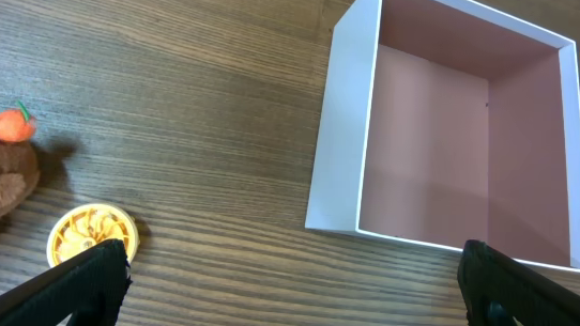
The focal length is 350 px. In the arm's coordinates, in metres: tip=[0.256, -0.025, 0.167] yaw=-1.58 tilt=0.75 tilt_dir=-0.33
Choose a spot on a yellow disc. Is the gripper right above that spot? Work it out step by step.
Yellow disc: at (95, 222)
Going straight down, the gripper lands at: (224, 233)
Error right in the image ≈ -0.085 m
Error up in the image ≈ 0.006 m
Image right, in the arm's axes = (cos(yaw), sin(yaw)) = (cos(-1.58), sin(-1.58)) = (-0.009, -1.000)
Image up, in the arm's axes = (-sin(yaw), cos(yaw)) = (1.000, -0.009)
Move = error right × image right + error up × image up = -0.085 × (-0.009, -1.000) + 0.006 × (1.000, -0.009) = (0.007, 0.085) m
Goal = tip + move = (0.256, -0.025) + (0.007, 0.085) = (0.263, 0.060) m
Length of the move = √(0.007² + 0.085²) = 0.085 m
Lined up (within 0.02 m)? 0.085 ≥ 0.02, so no
